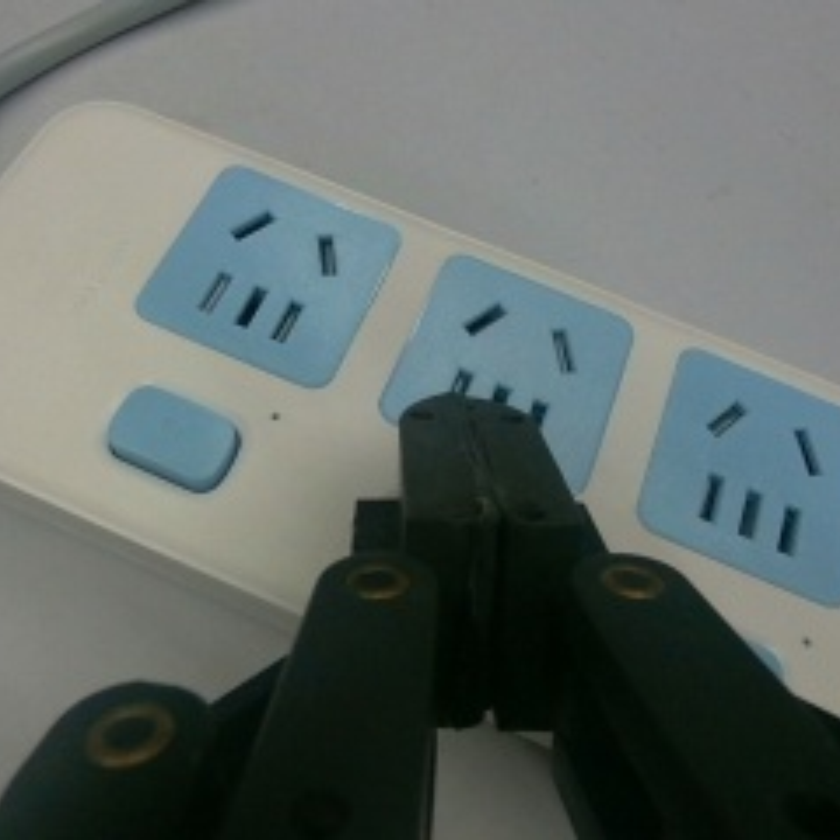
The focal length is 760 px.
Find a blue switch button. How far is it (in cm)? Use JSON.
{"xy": [173, 435], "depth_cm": 11.1}
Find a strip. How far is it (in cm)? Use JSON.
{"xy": [89, 383], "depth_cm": 11.4}
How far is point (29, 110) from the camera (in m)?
0.171
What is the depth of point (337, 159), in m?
0.174
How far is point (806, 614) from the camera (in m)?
0.111
